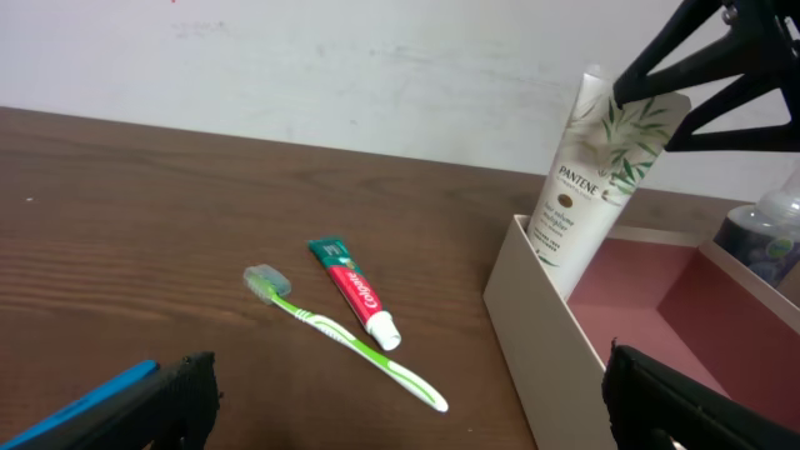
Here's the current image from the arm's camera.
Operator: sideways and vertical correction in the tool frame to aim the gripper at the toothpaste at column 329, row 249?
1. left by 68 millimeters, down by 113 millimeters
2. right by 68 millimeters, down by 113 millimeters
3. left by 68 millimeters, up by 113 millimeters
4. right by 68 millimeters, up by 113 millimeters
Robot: 1
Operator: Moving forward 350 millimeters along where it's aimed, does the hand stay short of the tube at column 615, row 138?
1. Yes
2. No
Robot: 2
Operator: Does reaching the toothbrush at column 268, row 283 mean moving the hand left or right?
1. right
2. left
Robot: 2
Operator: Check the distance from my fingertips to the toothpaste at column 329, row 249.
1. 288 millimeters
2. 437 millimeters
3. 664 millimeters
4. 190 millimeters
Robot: 1
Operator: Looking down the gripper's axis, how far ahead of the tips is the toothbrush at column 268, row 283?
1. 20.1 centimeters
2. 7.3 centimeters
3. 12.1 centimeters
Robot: 1
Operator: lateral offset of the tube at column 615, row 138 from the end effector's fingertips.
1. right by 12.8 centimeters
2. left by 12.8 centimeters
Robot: 1
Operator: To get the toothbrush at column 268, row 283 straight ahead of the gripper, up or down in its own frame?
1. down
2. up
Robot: 1
